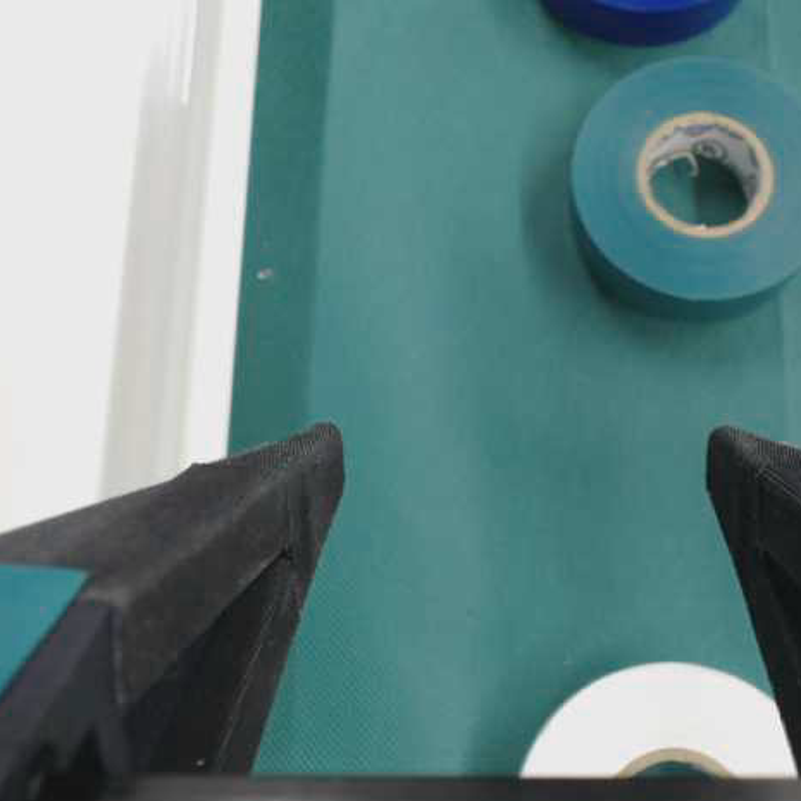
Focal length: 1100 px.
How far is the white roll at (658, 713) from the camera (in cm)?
25.6
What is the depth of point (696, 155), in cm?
31.7
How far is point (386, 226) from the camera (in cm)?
30.9
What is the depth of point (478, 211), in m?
0.312
